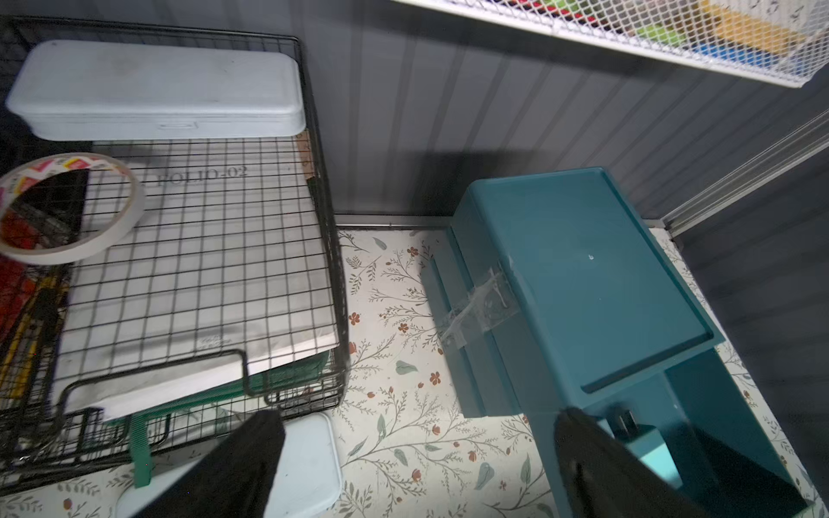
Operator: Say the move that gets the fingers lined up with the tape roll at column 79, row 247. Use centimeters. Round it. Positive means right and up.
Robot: [-22, 1]
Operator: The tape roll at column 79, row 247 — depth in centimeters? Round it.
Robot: 19
